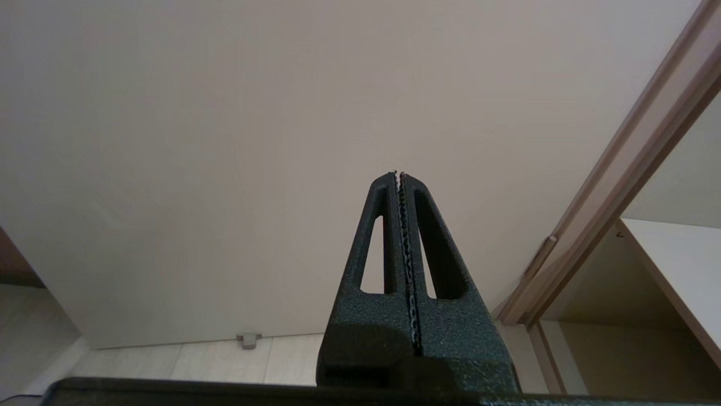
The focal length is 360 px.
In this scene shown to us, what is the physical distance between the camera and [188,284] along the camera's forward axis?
651 millimetres

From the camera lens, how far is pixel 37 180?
46.4cm

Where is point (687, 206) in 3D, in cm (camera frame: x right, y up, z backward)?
(54.0, -0.1, -60.3)

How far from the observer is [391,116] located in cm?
48.4

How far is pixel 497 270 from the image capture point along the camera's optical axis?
0.767m

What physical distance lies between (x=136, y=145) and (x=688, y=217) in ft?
2.832

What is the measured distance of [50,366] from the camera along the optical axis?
0.708 m

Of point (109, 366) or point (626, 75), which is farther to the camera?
point (109, 366)

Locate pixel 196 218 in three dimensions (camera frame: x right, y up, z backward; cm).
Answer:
(-25.2, -2.0, -54.9)

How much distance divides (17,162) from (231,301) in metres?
0.394

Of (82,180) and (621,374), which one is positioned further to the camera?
(621,374)

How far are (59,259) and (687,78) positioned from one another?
3.072 feet

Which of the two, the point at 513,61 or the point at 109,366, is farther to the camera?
the point at 109,366

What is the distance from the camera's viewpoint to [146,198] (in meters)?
0.510

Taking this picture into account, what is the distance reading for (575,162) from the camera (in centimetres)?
58.2

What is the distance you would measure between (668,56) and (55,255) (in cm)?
91.1

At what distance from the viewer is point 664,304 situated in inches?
30.90

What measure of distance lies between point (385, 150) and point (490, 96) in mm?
157

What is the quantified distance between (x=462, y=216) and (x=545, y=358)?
45.2 centimetres

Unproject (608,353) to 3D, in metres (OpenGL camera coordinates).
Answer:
(0.546, -0.329, -0.807)

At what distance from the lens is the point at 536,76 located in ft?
1.544
